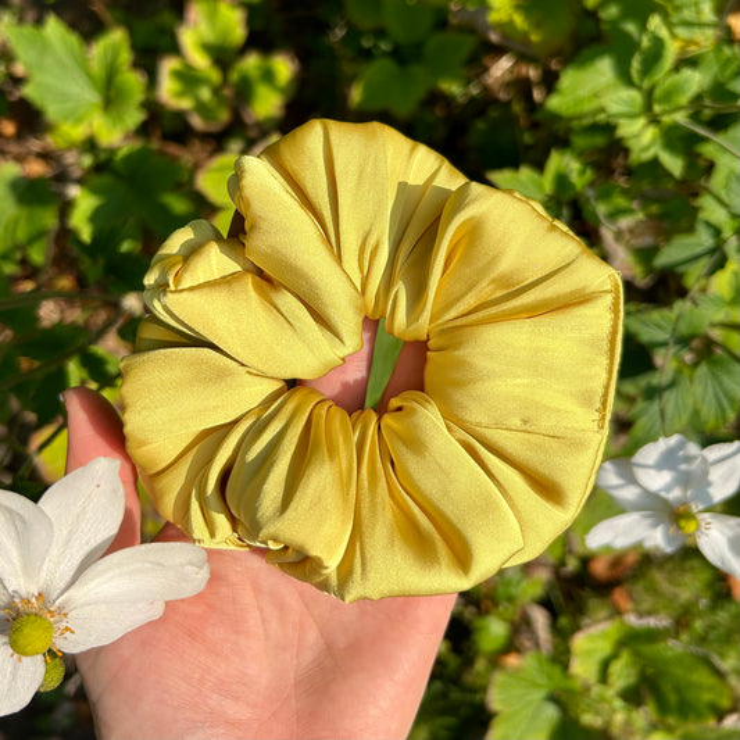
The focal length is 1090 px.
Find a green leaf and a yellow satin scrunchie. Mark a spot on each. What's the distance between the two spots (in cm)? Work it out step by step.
Green leaf: pixel (81, 79), depth ≈ 41.1 cm
Yellow satin scrunchie: pixel (308, 321), depth ≈ 28.8 cm
Gap in the image plane ≈ 13.4 cm
Depth gap = 41.1 − 28.8 = 12.3 cm
Total distance = √(gap in the image plane² + depth gap²) = √(13.4² + 12.3²) = 18.2 cm
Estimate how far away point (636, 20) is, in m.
0.371
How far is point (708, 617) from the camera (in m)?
0.476
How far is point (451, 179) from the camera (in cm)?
30.6
